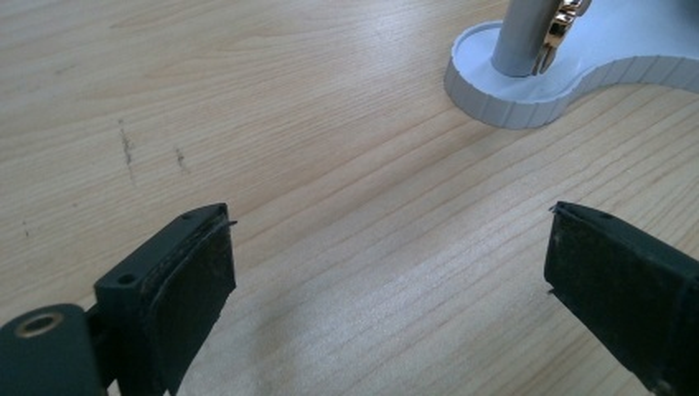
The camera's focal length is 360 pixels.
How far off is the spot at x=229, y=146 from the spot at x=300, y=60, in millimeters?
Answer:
64 mm
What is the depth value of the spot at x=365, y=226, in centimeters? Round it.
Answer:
14 cm
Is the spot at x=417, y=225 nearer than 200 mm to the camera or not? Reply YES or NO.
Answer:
YES
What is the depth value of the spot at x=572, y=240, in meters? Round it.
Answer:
0.08 m
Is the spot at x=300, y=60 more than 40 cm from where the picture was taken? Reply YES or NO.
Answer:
NO
